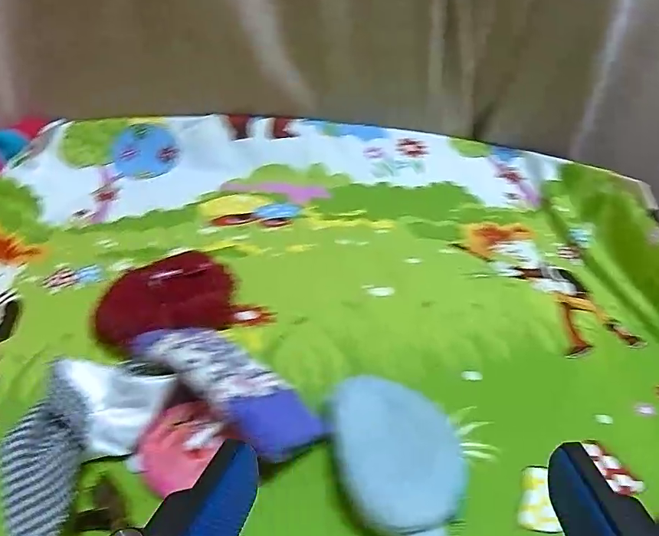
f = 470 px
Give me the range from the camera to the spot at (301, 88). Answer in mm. ~638 millimeters
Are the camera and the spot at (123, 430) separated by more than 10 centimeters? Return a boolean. True
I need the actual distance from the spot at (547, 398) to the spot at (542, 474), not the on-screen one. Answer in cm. ~8.0 centimeters
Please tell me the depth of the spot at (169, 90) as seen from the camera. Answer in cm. ~59.6 centimeters
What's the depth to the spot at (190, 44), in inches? ~21.6 inches
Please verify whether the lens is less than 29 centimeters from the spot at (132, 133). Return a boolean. False
